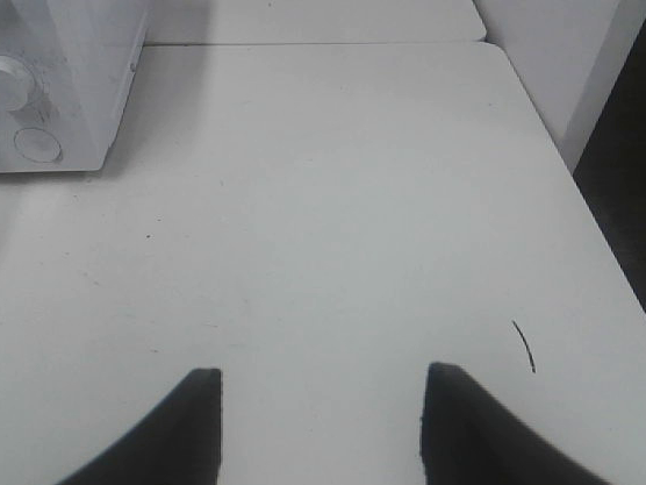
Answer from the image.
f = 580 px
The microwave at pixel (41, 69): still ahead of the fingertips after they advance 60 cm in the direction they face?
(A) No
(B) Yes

A

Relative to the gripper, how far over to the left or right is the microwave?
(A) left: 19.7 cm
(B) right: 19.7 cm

A

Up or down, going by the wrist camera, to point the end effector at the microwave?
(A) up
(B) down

A

